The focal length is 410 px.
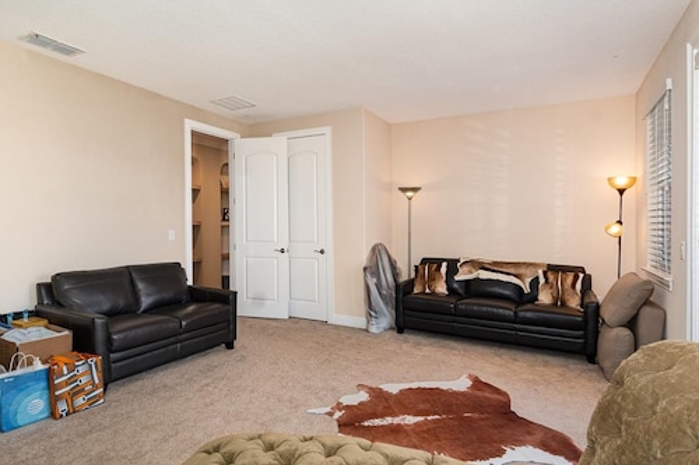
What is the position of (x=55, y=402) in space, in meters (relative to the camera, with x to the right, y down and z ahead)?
(-1.91, 1.11, 2.58)

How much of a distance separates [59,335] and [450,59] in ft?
12.2

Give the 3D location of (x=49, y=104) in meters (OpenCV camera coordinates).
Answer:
(-2.55, -1.09, 3.45)

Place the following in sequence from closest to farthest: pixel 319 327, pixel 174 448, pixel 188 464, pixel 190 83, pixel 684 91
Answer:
1. pixel 188 464
2. pixel 174 448
3. pixel 684 91
4. pixel 190 83
5. pixel 319 327

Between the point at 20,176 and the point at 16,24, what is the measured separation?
1.13 m

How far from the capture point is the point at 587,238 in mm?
4753

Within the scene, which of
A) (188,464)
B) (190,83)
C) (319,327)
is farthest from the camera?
(319,327)

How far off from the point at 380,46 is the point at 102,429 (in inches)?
132

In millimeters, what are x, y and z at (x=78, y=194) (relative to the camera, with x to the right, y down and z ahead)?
(-2468, -340, 3678)

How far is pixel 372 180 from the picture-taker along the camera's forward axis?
5.28m

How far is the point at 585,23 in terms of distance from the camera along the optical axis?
302cm

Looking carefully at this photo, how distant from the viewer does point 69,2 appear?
261 cm

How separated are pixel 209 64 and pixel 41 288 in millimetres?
2363

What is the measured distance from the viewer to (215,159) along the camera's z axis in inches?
273

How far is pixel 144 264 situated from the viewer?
4143 mm

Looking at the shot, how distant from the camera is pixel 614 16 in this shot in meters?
2.93

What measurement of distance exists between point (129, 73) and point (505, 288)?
172 inches

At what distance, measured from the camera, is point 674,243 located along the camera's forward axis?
306 cm

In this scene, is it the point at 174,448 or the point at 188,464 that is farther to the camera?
the point at 174,448

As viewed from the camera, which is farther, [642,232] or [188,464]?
[642,232]

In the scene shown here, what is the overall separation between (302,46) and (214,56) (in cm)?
77

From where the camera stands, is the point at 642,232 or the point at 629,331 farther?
the point at 642,232

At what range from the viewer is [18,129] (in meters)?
3.25
